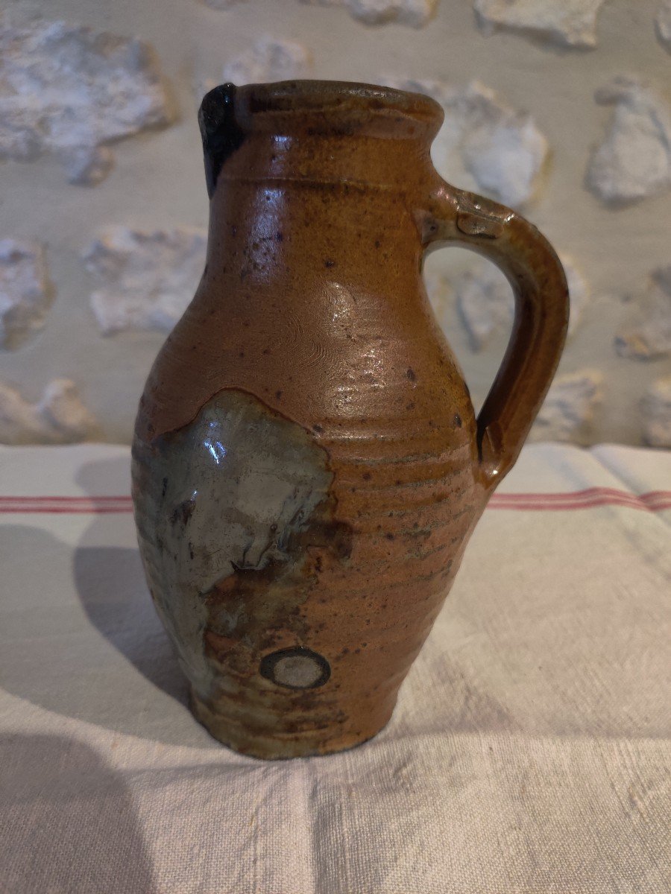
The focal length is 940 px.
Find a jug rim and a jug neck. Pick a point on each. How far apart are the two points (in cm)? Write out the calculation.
Jug rim: pixel (322, 103), depth ~ 30.9 cm
Jug neck: pixel (318, 134), depth ~ 31.4 cm
Offset in the image plane ~ 0.8 cm
Depth offset = 31.4 - 30.9 = 0.5 cm
Straight-line distance = sqrt(offset in the image plane**2 + depth offset**2) = sqrt(0.8**2 + 0.5**2) = 0.9 cm
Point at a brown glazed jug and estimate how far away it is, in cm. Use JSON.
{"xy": [326, 413], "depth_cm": 31.2}
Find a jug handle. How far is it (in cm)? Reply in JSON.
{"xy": [528, 316], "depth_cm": 37.0}
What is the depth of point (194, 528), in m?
0.324
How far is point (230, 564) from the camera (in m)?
0.324
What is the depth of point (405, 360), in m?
0.325
